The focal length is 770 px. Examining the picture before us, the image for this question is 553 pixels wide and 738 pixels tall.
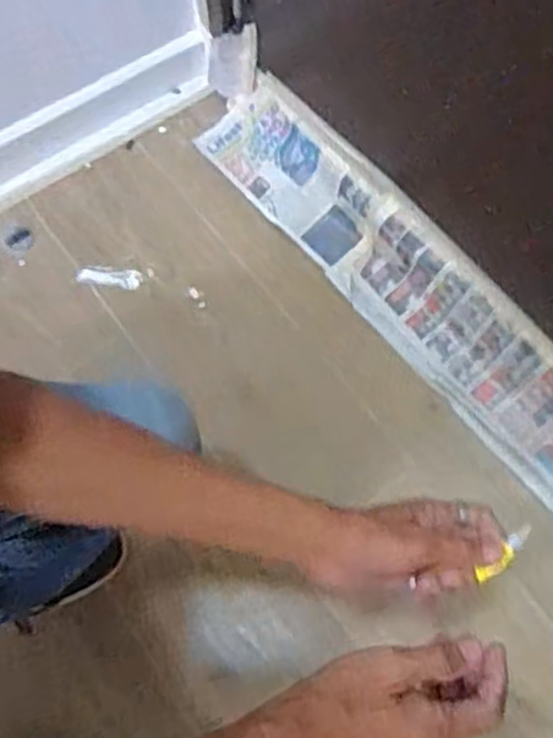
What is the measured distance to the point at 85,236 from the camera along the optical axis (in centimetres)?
119.3

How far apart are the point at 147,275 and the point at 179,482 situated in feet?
2.292

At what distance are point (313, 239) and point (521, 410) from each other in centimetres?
39.7

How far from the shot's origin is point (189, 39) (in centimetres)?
124.4

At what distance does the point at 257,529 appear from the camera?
1.782 feet

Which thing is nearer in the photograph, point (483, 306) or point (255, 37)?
point (483, 306)

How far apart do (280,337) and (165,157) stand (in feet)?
1.355

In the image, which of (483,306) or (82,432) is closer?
(82,432)

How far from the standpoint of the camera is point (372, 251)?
112.0 centimetres

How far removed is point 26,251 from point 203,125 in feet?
1.190

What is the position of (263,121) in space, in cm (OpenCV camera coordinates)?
(-2.1, -39.8, 120.6)

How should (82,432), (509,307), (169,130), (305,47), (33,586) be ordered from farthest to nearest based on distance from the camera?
(169,130), (305,47), (509,307), (33,586), (82,432)

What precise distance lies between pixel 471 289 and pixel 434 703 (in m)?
0.637

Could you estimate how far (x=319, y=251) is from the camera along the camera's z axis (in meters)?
1.170

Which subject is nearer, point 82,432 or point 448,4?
point 82,432

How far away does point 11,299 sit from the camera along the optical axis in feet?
3.813

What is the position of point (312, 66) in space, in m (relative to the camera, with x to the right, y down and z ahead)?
(0.054, -0.461, 1.135)

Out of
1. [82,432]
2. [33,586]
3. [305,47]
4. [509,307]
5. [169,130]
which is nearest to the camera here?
[82,432]

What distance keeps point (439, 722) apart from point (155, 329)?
0.751m

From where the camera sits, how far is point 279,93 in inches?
46.60

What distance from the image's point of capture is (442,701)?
508 mm

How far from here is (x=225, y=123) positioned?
1241 millimetres

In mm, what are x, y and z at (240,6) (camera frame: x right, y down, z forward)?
(-55, -549, 1122)
